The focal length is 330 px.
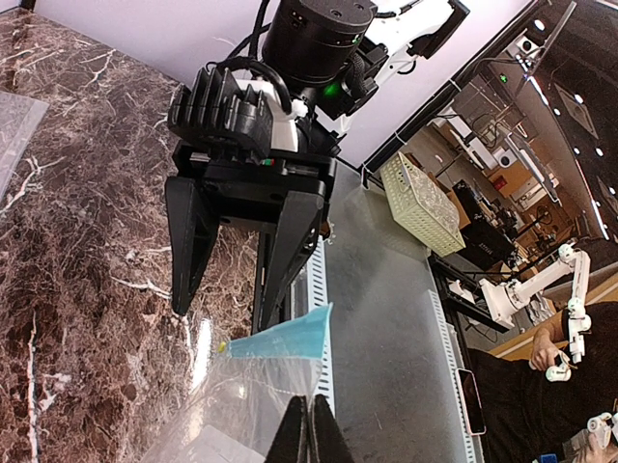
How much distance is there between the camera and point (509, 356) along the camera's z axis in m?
1.900

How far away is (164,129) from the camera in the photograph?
513 millimetres

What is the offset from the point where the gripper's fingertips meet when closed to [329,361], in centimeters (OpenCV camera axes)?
(3.8, 12.5, 34.6)

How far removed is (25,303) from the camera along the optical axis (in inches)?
9.40

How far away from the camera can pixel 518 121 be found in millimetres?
3366

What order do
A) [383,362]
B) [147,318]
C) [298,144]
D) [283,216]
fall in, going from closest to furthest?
[283,216] → [298,144] → [147,318] → [383,362]

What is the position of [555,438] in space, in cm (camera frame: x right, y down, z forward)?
(73.8, 59.4, 62.7)

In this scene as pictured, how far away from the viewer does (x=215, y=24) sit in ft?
1.990

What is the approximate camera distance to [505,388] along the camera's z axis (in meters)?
0.738

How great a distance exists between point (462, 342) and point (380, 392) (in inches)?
14.40

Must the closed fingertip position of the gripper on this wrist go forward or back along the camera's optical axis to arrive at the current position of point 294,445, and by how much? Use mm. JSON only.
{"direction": "back", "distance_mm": 28}

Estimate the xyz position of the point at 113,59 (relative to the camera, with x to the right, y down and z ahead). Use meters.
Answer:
(-0.380, -0.353, 0.535)

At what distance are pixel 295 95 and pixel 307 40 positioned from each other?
0.049 meters

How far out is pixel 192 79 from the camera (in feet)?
2.273

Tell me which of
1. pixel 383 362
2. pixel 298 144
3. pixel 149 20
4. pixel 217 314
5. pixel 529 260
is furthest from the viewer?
pixel 529 260

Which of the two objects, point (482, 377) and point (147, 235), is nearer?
point (147, 235)

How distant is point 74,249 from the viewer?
12.04 inches

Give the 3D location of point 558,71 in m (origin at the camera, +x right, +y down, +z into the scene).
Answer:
(3.078, -1.923, 2.783)

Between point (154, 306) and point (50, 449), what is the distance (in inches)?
7.50

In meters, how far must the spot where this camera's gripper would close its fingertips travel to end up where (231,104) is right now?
0.103

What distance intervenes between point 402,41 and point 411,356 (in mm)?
511

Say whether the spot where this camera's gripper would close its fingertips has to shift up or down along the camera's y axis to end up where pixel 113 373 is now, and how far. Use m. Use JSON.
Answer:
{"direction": "down", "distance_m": 0.080}

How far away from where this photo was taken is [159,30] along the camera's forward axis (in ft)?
1.974

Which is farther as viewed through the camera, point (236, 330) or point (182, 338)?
point (236, 330)

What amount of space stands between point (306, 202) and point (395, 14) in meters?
0.266

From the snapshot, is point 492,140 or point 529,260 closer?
point 492,140

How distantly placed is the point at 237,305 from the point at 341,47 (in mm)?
321
